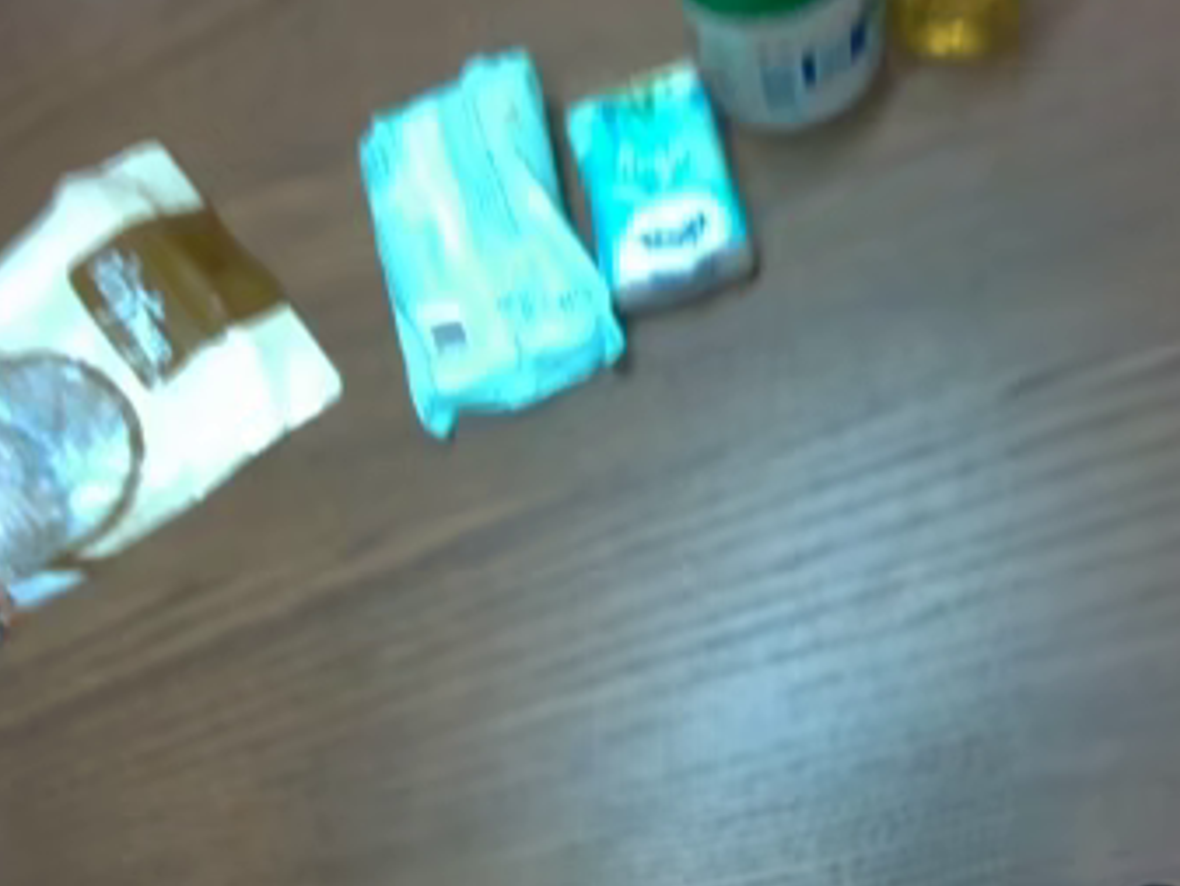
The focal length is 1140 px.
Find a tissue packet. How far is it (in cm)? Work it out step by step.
Position in the image: (495, 285)
Edge pixels: (428, 97), (529, 403)
Size in the image = √((529 − 428)² + (403 − 97)²) = 322 px
Real size ≈ 12.2 cm
Depth = focal length × real size ÷ size in the image = 1140 × 12.2 ÷ 322 = 43.2 cm
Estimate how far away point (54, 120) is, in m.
0.525
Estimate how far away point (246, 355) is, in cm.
44.0
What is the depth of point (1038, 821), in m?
0.326
